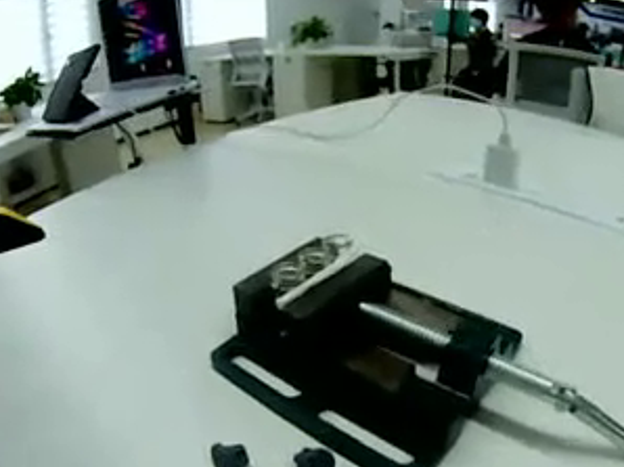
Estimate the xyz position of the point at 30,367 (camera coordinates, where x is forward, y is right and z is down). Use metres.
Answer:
(0.273, -0.215, 0.087)

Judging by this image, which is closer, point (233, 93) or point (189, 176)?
point (189, 176)

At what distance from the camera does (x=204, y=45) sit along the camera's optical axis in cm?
436.7

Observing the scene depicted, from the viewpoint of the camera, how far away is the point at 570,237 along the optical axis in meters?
0.39

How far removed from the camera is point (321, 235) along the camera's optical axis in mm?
414

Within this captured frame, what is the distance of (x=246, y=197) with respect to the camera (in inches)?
20.35

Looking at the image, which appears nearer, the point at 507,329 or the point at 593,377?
the point at 593,377

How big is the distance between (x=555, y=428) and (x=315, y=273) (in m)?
0.16

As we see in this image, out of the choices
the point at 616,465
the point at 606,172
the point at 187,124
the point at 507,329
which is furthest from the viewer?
the point at 187,124

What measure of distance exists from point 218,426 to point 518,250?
0.956 feet

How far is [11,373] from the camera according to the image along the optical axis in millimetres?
268

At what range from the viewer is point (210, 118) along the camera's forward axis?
181.39 inches

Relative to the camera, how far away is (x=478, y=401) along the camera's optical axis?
21.7 cm

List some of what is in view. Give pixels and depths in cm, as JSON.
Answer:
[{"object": "black vise", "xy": [365, 350], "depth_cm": 22.8}]

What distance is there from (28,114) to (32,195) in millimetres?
1080

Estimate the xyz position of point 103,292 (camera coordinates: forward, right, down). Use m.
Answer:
(0.356, -0.183, 0.044)

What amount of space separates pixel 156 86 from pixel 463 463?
0.88 m

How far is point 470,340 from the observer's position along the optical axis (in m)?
0.20
